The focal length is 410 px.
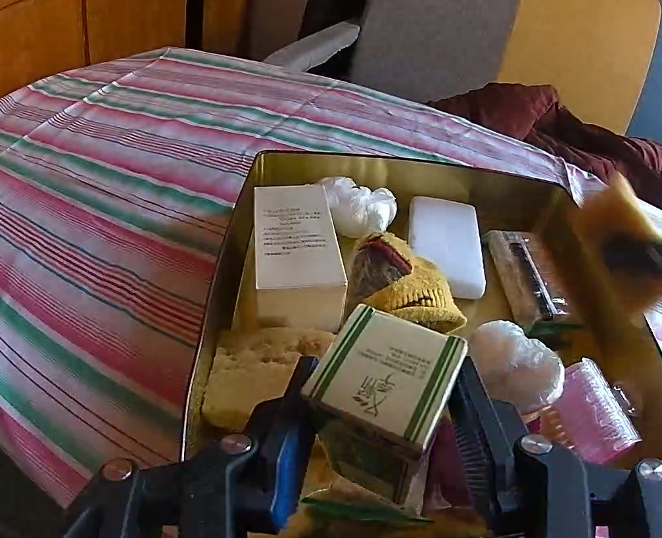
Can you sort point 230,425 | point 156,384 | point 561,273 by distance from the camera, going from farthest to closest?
1. point 561,273
2. point 156,384
3. point 230,425

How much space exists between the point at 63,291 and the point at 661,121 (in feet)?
4.032

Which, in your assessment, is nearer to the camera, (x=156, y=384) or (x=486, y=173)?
(x=156, y=384)

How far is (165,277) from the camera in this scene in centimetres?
28.1

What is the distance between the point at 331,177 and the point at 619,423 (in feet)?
0.879

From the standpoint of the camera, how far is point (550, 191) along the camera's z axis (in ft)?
1.069

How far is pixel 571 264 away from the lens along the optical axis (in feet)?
0.989

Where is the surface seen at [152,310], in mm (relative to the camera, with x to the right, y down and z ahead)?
(-124, 28, 259)

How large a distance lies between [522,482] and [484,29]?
1.041 meters

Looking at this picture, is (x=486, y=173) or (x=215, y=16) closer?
(x=486, y=173)

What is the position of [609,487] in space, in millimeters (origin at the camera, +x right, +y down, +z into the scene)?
(56, 47, 60)

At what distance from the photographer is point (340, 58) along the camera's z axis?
0.991m

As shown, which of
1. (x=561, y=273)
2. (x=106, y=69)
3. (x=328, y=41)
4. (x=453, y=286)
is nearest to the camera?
(x=453, y=286)

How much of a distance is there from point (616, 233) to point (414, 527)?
18.5cm

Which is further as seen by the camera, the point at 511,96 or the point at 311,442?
the point at 511,96

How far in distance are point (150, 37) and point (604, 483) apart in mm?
1164

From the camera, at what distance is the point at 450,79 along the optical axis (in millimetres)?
917

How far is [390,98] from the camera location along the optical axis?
1.767ft

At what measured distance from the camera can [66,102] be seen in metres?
0.484

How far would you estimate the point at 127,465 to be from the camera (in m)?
0.073

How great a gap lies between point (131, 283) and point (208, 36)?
108.7 centimetres

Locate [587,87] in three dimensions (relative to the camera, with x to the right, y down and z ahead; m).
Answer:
(0.629, -0.461, 0.789)

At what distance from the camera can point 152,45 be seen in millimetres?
884
